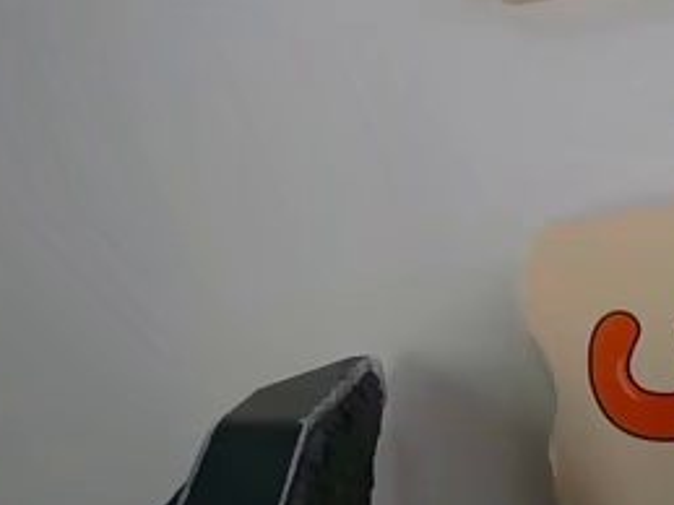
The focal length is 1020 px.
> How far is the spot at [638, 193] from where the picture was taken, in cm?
Depth: 11.1 centimeters.
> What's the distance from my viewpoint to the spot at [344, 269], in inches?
Depth: 4.5 inches.
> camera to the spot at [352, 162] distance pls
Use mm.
122 millimeters or so.
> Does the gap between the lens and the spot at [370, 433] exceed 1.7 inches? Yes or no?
yes
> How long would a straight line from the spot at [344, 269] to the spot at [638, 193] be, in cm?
That's roughly 3.4 centimeters.
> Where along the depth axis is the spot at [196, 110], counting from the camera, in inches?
Looks like 5.1 inches.
